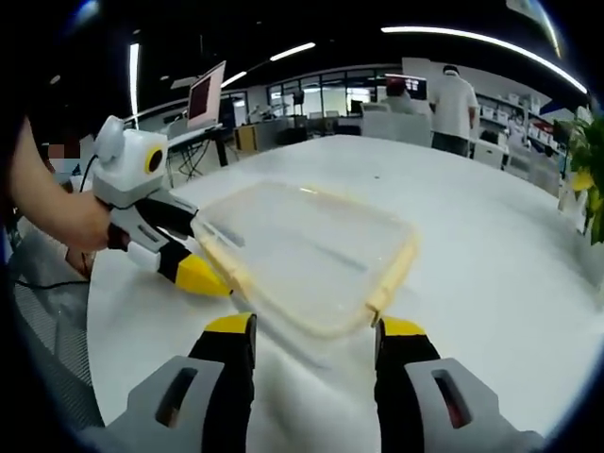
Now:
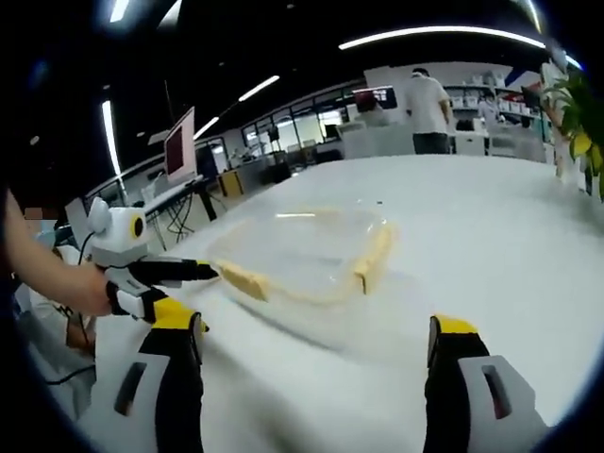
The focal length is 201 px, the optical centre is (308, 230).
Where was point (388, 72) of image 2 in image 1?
[426, 64]
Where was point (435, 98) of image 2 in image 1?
[465, 102]
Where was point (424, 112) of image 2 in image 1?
[450, 112]
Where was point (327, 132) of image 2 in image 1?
[353, 107]
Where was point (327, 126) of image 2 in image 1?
[353, 102]
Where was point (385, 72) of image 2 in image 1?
[423, 64]
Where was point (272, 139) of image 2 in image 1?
[296, 102]
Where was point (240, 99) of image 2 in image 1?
[271, 58]
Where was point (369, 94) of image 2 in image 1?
[401, 81]
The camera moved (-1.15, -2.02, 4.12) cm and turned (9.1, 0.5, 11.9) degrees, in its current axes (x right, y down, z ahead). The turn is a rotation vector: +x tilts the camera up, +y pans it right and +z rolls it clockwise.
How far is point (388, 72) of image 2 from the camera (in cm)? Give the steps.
In image 1: (426, 64)
Lens distortion: too large to triangulate
Depth: about 356.1 cm
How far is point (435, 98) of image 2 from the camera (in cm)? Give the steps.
In image 1: (465, 102)
Lens distortion: too large to triangulate
Depth: about 149.7 cm
